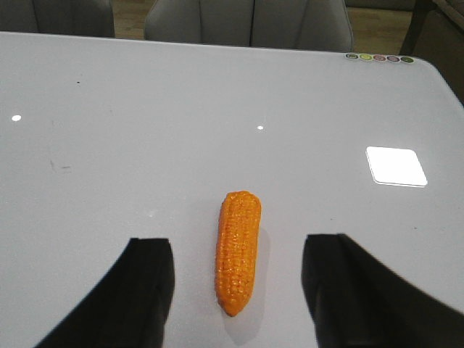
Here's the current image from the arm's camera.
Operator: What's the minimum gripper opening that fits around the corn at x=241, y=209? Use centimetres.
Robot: ~4.1 centimetres.
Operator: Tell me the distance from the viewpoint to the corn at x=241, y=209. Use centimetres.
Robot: ~38.1 centimetres.
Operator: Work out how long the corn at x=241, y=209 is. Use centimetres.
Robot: ~13.0 centimetres.
